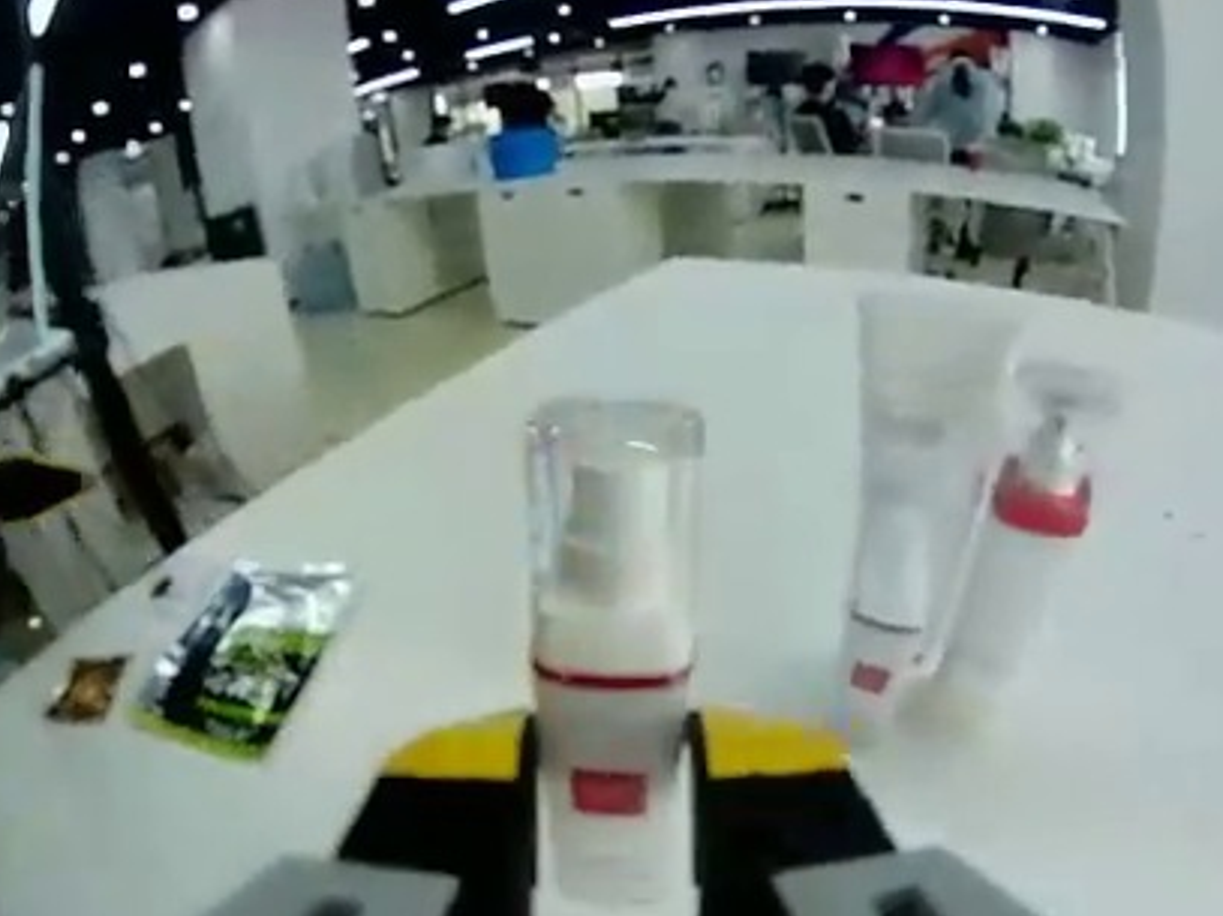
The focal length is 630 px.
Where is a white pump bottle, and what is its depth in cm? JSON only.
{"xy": [614, 638], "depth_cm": 9.8}
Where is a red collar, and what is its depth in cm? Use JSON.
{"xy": [1041, 506], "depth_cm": 17.4}
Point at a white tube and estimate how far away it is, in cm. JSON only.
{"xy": [911, 488], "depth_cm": 19.7}
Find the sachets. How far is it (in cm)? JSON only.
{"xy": [250, 653], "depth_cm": 31.5}
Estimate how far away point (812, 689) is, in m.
0.272
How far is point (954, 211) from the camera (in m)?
2.698
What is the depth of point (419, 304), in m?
3.598
